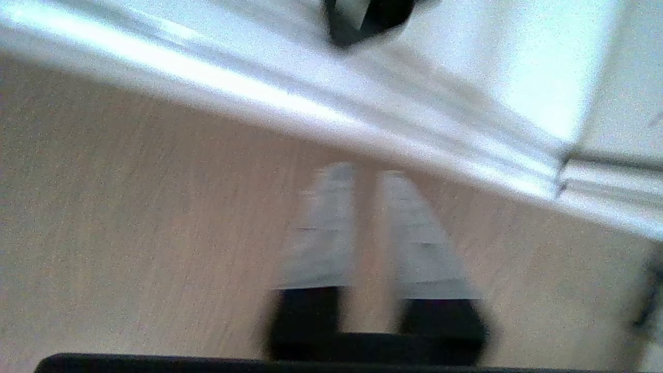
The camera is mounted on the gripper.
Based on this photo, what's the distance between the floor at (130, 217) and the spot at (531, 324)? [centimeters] 103.2 centimeters
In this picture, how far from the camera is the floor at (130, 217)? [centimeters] 29.5 centimeters
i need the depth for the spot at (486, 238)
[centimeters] 68.1 centimeters
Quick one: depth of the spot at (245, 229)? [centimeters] 36.3 centimeters
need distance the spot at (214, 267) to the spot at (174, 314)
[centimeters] 5.9 centimeters
